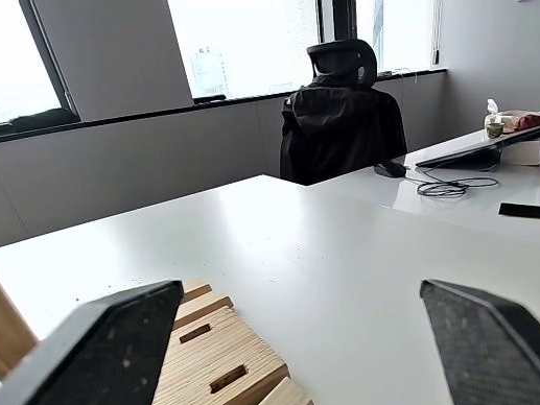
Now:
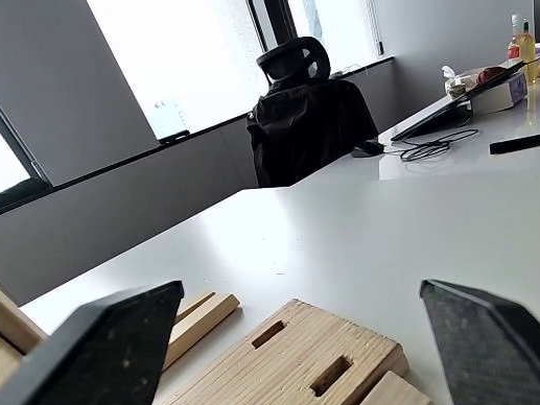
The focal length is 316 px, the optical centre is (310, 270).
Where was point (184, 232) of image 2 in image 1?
[198, 204]
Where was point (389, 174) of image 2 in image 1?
[402, 203]
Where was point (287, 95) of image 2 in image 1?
[328, 93]
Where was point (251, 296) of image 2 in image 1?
[240, 298]
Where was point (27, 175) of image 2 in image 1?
[58, 104]
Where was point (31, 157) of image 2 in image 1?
[66, 87]
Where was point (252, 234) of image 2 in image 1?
[259, 228]
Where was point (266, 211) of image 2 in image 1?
[279, 207]
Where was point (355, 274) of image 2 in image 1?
[339, 303]
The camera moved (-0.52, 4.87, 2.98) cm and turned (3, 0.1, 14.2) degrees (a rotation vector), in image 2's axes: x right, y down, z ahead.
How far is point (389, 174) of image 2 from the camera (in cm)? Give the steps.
Same point in image 1: (402, 203)
Lens distortion: small
With the camera's turn undone = (402, 203) rotated by (-3, -0.1, -14.2) degrees = (383, 200)
Shift in y = 200 − 174 = 26 px
Pixels from centre = 200 − 270 = -70 px
Depth = (focal length × move down − pixels from centre × move ahead) / shift = (316 × 4.87 − (-70) × 2.98) / 26 = (1538.92 − (-208.6)) / 26 = 1747.52 / 26 = 67.2 cm
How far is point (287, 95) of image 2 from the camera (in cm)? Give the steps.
Same point in image 1: (328, 93)
Lens distortion: small
With the camera's turn undone = (328, 93) rotated by (-3, -0.1, -14.2) degrees = (286, 115)
Shift in y = 115 − 95 = 20 px
Pixels from centre = 115 − 270 = -155 px
Depth = (focal length × move down − pixels from centre × move ahead) / shift = (316 × 4.87 − (-155) × 2.98) / 20 = (1538.92 − (-461.9)) / 20 = 2000.82 / 20 = 100.0 cm
